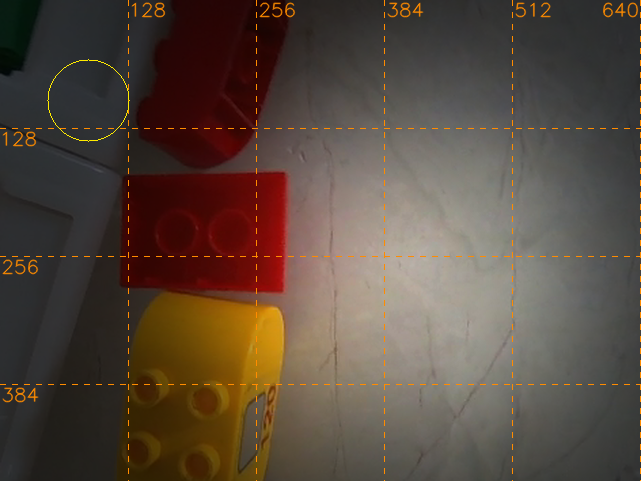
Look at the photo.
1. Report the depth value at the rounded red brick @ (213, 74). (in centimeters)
13.5
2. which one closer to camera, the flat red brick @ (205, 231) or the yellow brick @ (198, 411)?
yellow brick
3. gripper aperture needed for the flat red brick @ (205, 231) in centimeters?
3.1
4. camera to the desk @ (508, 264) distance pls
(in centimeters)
14.9
